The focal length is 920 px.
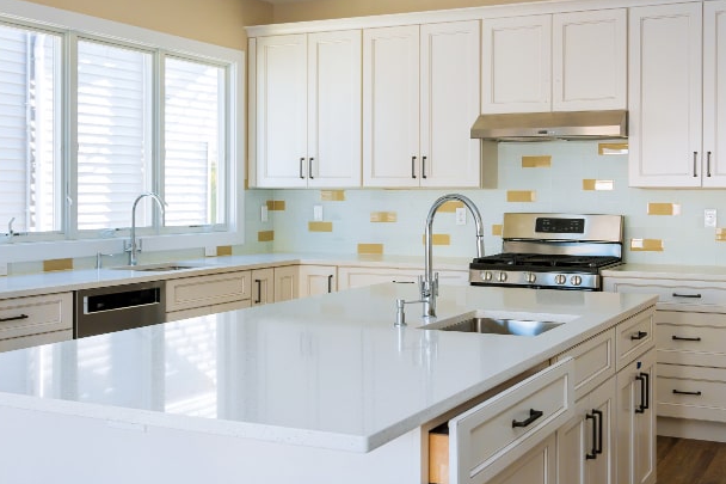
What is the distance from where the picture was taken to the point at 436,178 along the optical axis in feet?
17.9

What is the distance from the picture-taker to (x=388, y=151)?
5.57 metres

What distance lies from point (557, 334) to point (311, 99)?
3.59m

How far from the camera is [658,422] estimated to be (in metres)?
4.70

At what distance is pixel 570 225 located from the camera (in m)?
5.31

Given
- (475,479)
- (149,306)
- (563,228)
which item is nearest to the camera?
(475,479)

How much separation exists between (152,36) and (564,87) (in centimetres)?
231

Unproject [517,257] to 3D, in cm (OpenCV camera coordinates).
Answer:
(90, 9, 530)

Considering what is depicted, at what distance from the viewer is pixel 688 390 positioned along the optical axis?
4.56 metres

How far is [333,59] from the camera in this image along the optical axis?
18.8 ft

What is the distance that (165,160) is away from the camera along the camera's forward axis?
17.8 ft

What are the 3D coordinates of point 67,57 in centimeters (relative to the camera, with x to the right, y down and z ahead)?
(-147, -92, 473)

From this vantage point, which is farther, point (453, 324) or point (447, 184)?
point (447, 184)

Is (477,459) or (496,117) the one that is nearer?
(477,459)

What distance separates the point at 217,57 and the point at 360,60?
882mm

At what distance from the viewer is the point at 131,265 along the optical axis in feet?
16.4

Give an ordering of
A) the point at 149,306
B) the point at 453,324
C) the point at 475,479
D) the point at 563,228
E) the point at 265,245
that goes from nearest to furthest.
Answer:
the point at 475,479
the point at 453,324
the point at 149,306
the point at 563,228
the point at 265,245

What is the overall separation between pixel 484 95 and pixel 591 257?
44.0 inches

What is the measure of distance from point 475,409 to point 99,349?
993mm

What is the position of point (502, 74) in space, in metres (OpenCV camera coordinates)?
(0.79, -0.95, 5.20)

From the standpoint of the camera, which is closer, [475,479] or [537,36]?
[475,479]

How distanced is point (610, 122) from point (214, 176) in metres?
2.51

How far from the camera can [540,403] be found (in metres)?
2.17
